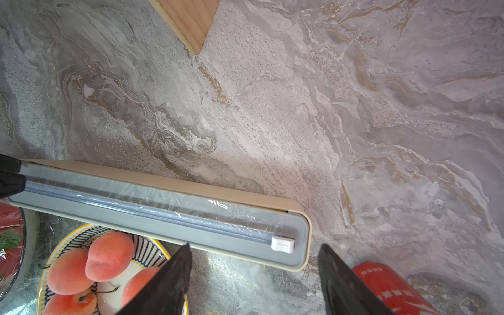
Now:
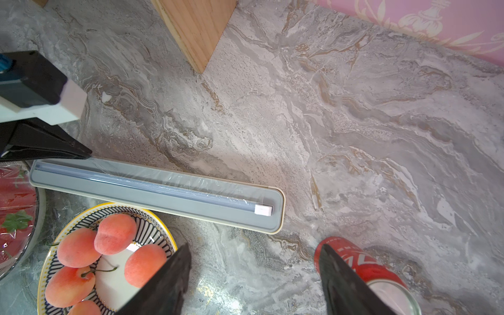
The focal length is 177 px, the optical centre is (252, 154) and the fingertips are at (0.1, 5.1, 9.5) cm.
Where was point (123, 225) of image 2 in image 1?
[116, 249]
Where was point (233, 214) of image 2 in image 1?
[244, 245]
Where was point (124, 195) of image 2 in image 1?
[114, 219]
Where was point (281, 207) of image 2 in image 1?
[305, 238]
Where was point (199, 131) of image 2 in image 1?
[199, 130]
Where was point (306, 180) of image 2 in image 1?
[334, 189]
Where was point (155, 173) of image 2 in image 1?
[147, 192]
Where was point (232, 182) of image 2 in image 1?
[241, 203]
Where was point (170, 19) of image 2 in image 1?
out of view
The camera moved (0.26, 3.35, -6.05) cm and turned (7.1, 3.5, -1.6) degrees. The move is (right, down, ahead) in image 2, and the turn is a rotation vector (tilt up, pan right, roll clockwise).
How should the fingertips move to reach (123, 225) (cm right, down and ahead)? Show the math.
In image 1: (116, 249)
Lens distortion: small
Corrected for the turn = (116, 249) rotated by (-7.1, -3.5, 1.6) degrees = (82, 281)
Shift in y = 281 - 225 = 56 px
Pixels from centre = 281 - 154 = 127 px
Depth = (focal length × move down - pixels from centre × move ahead) / shift = (177 × 3.35 - 127 × (-6.05)) / 56 = (592.95 - (-768.35)) / 56 = 1361.3 / 56 = 24.3 cm
Right of the camera ≈ -17.8 cm
Down from the camera ≈ 9.2 cm
From the fingertips = (right, down, depth) - fingertips = (-17.8, 9.2, 24.3) - (0.1, 5.1, 9.5) = (-17.9, 4.1, 14.8) cm
Is that point where the fingertips would close? no
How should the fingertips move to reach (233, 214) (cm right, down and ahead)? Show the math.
In image 1: (244, 245)
Lens distortion: small
Corrected for the turn = (244, 245) rotated by (-7.1, -3.5, 1.6) degrees = (229, 275)
Shift in y = 275 - 214 = 61 px
Pixels from centre = 275 - 154 = 121 px
Depth = (focal length × move down - pixels from centre × move ahead) / shift = (177 × 3.35 - 121 × (-6.05)) / 61 = (592.95 - (-732.05)) / 61 = 1325 / 61 = 21.7 cm
Right of the camera ≈ -2.3 cm
Down from the camera ≈ 6.9 cm
From the fingertips = (right, down, depth) - fingertips = (-2.3, 6.9, 21.7) - (0.1, 5.1, 9.5) = (-2.4, 1.8, 12.2) cm
Is that point where the fingertips would close? no
